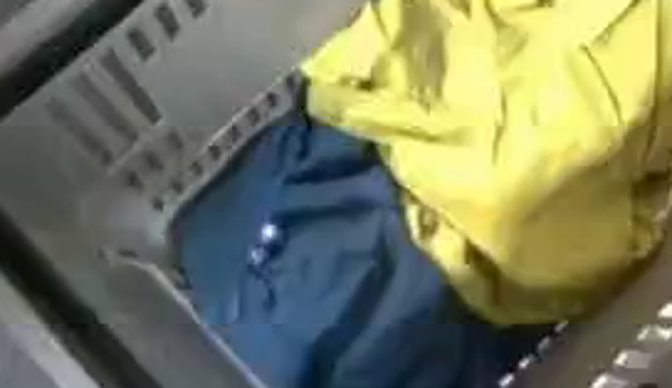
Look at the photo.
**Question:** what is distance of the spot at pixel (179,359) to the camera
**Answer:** I'd estimate 40.5 centimeters.

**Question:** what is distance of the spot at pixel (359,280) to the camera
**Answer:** I'd estimate 45.9 centimeters.

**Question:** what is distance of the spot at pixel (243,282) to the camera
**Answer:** I'd estimate 47.3 centimeters.

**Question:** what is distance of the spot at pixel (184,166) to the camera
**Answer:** I'd estimate 49.2 centimeters.

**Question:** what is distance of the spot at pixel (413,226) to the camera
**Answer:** I'd estimate 46.6 centimeters.

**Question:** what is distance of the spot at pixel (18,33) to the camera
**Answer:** I'd estimate 34.1 centimeters.

